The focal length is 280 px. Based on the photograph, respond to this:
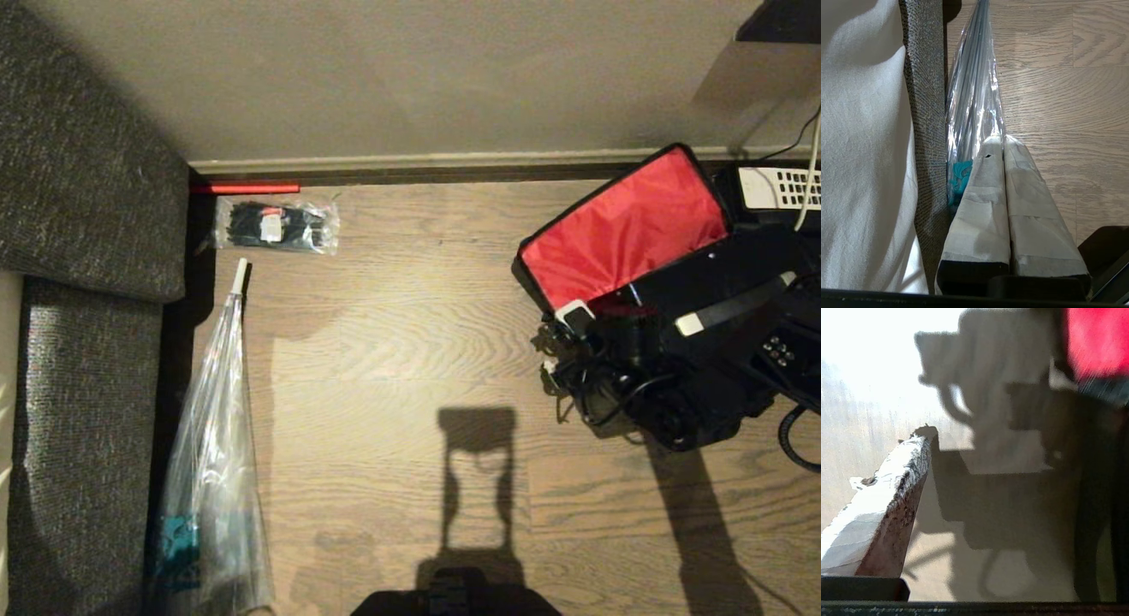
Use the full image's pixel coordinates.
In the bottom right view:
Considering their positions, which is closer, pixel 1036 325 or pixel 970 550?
pixel 1036 325

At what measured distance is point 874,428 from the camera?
153 mm

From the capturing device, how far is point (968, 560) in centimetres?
19.0

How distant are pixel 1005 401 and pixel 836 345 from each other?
8.5 cm

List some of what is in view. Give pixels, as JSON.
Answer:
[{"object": "bag", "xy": [1118, 514]}]

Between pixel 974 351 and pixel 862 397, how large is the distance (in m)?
0.062

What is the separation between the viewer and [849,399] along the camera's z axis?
147mm

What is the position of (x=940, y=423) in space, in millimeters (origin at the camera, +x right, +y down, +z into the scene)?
(-18, -21, 152)

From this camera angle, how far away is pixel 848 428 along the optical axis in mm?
153

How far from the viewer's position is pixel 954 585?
0.654 ft

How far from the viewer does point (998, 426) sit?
152 mm

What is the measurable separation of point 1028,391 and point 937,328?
5.4 centimetres

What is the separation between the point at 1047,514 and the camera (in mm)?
173

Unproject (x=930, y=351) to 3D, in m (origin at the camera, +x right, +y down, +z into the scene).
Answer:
(-0.021, -0.054, 0.138)

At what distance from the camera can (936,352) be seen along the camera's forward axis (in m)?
0.137
